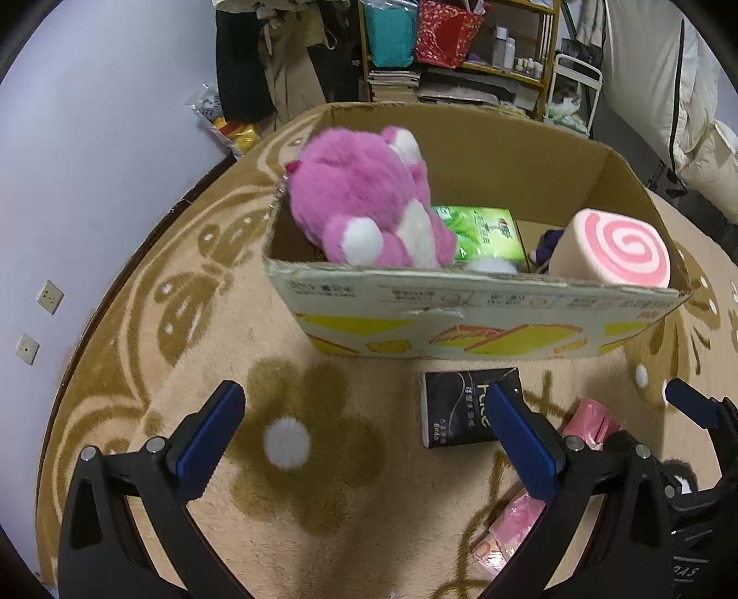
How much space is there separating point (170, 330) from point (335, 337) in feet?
0.590

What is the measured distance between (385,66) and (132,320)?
107.3 cm

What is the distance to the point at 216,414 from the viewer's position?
0.261 feet

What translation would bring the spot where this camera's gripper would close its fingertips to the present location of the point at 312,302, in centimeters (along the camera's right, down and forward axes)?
(-2.2, -3.4, -1.0)

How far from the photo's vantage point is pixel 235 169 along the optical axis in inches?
14.55

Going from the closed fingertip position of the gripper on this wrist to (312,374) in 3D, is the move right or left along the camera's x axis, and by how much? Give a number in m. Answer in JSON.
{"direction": "left", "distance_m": 0.036}

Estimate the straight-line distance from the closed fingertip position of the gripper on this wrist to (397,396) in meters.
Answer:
0.059

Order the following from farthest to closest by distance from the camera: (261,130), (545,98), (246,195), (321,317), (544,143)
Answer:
(261,130) > (545,98) > (246,195) > (544,143) > (321,317)

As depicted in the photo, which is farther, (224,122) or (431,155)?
(224,122)

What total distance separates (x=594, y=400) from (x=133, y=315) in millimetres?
430

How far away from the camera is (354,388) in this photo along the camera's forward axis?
0.183 metres

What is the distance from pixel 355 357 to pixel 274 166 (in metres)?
0.300

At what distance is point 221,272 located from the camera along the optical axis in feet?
0.831

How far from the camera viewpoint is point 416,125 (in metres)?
0.173

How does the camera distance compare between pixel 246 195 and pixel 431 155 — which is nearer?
pixel 431 155

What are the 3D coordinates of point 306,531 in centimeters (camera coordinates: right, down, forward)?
(-3.6, 14.4, 13.0)

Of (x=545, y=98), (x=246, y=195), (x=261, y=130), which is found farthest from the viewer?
(x=261, y=130)

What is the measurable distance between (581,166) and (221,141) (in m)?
1.295

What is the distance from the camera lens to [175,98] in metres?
0.666

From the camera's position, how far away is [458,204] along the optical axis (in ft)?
0.779

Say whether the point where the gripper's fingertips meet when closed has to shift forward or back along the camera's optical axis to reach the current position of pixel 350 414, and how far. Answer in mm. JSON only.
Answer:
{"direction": "forward", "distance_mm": 43}

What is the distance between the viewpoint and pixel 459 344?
156 mm

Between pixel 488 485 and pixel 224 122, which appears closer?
pixel 488 485

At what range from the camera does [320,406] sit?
0.177 metres

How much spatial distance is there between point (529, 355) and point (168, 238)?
0.409 m

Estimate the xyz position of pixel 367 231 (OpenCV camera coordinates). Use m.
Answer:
(0.001, -0.024, 0.095)

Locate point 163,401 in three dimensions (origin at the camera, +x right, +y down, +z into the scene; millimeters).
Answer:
(-163, 81, 176)
